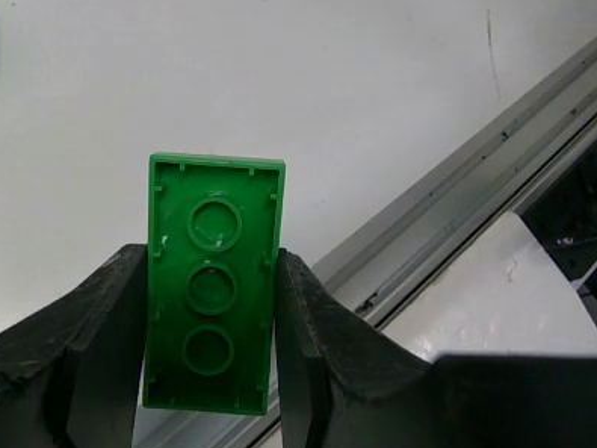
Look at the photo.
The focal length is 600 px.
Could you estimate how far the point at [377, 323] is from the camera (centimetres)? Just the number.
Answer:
45.8
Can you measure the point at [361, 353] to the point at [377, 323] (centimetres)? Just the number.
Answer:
38.1
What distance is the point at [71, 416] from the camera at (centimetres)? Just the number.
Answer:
7.5
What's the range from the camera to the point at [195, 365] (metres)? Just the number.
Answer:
0.147
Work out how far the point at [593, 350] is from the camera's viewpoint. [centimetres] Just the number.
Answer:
52.0
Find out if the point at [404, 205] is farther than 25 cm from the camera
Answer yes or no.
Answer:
Yes
